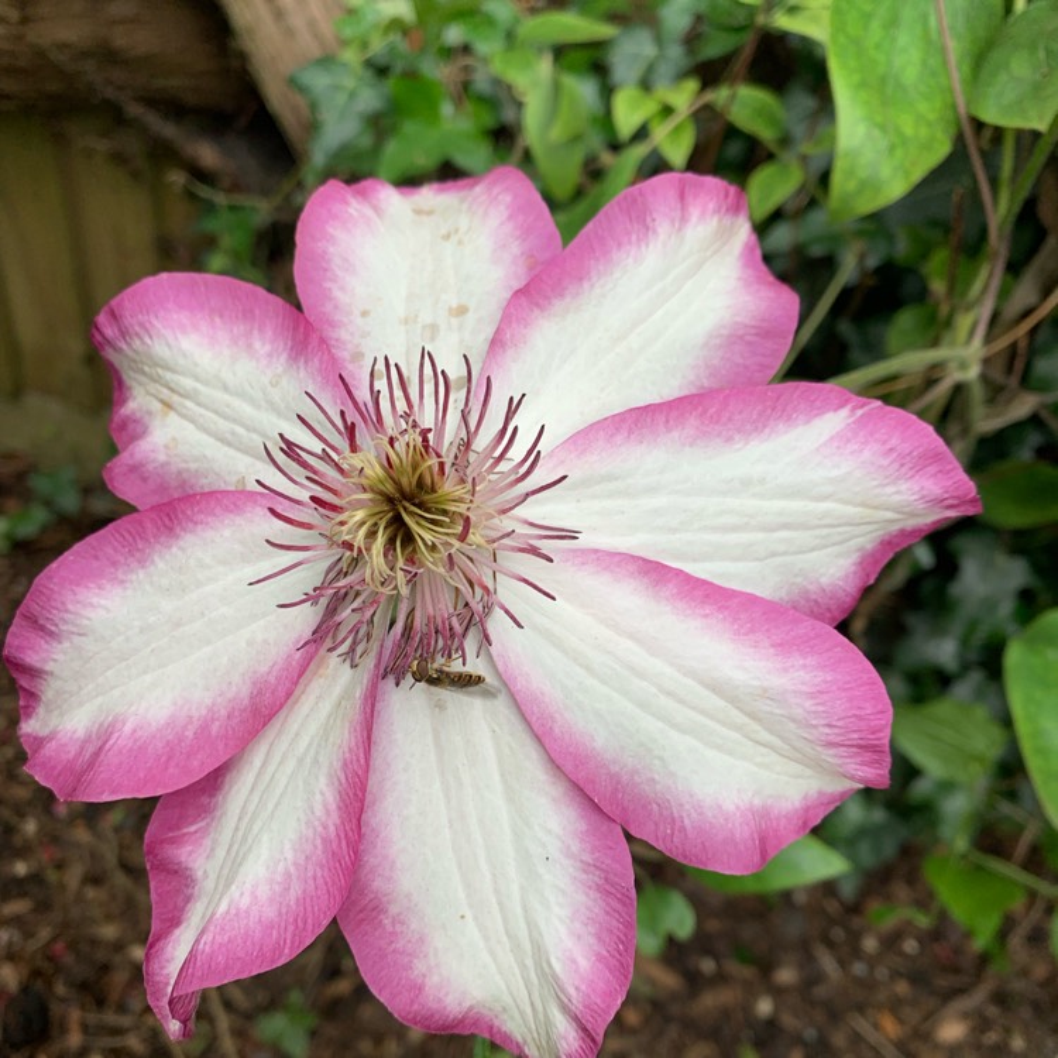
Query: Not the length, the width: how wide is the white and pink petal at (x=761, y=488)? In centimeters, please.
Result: 2.9 cm wide.
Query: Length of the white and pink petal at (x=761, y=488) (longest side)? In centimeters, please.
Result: Approximately 6.1 cm.
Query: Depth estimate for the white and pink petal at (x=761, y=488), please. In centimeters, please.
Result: That's 20.3 cm.
